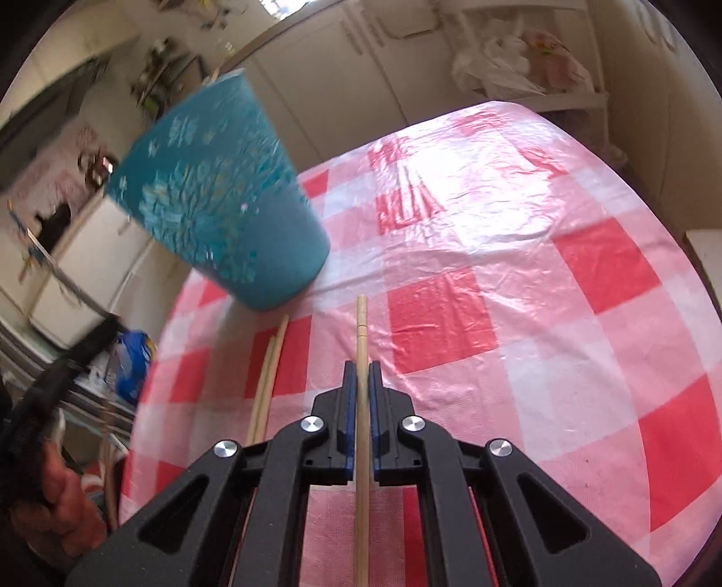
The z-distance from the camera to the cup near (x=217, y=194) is 14 cm.
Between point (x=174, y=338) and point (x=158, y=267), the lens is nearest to point (x=174, y=338).
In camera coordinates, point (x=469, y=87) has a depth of 51 cm.
